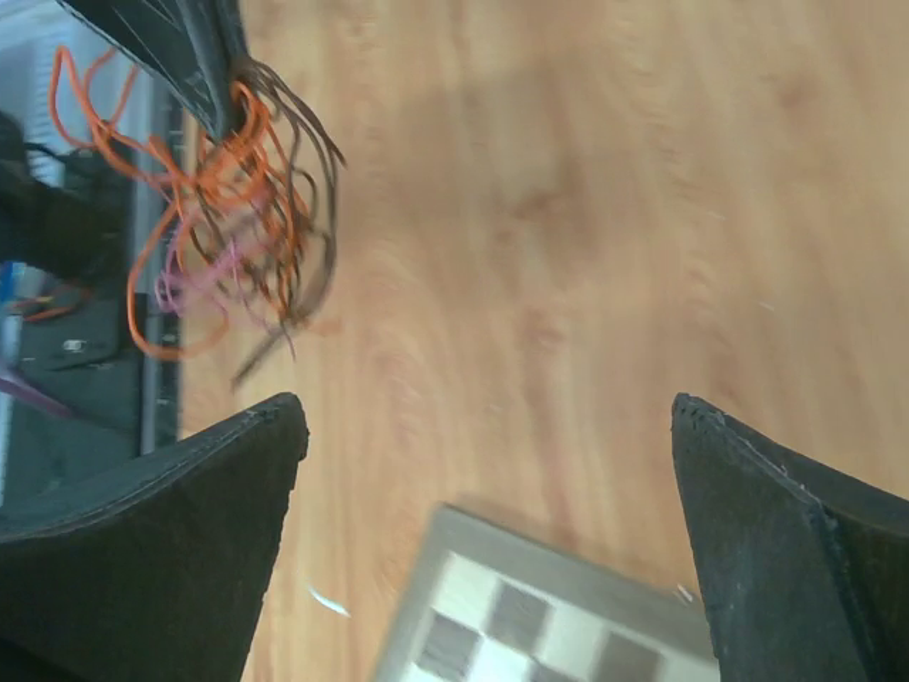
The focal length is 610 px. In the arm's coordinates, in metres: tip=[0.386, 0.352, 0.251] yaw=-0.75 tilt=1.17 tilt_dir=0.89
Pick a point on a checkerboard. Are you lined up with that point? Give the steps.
Checkerboard: pixel (506, 632)
Going straight down, the gripper lands at: (567, 475)
Offset right in the image ≈ -0.034 m
Offset up in the image ≈ -0.084 m
Image right, in the arm's axes = (cos(yaw), sin(yaw)) = (cos(-0.75), sin(-0.75)) = (0.732, -0.682)
Image up, in the arm's axes = (-sin(yaw), cos(yaw)) = (0.682, 0.732)
Move = offset right * image right + offset up * image up = -0.034 * (0.732, -0.682) + (-0.084) * (0.682, 0.732) = (-0.082, -0.038) m
New position = tip + move = (0.386, 0.352) + (-0.082, -0.038) = (0.304, 0.314) m
Length of the move = sqrt((-0.082)^2 + (-0.038)^2) = 0.090 m
Lined up (within 0.02 m)? 0.090 >= 0.02, so no
